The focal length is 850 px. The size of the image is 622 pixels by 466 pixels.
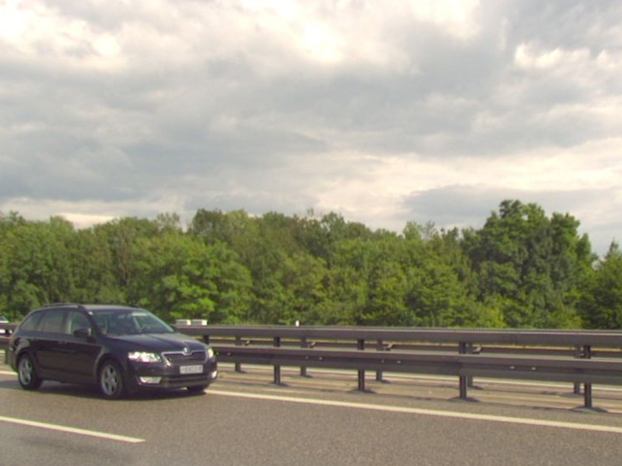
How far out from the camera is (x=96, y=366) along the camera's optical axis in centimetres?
1339

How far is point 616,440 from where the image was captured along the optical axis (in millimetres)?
8520

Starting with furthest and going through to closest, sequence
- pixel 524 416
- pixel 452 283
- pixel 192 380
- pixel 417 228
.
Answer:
pixel 417 228
pixel 452 283
pixel 192 380
pixel 524 416

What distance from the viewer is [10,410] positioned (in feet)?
40.6

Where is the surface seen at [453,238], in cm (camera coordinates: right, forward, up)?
(1270, 7525, -51)

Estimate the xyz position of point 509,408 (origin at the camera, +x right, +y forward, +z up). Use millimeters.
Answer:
(2767, 11624, -2365)

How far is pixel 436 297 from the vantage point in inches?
2337

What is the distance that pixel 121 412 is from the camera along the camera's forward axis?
11707mm

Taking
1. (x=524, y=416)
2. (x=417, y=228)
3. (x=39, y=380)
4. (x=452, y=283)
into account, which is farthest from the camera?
(x=417, y=228)

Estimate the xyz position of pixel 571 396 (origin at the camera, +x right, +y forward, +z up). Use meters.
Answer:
(4.04, 12.94, -2.46)

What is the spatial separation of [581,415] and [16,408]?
797cm

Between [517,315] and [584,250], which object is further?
[584,250]

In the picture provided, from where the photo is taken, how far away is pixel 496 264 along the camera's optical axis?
67.2 m

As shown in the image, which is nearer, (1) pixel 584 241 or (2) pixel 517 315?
(2) pixel 517 315

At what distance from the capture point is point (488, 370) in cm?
1183

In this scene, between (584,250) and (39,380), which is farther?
(584,250)

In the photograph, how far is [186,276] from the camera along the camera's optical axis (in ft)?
222

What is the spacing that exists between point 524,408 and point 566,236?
193ft

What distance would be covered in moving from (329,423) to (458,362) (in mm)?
2769

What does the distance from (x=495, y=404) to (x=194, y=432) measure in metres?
4.83

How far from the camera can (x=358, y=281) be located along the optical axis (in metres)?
71.3

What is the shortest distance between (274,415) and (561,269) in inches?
2350

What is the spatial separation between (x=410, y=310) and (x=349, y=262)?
1624 cm
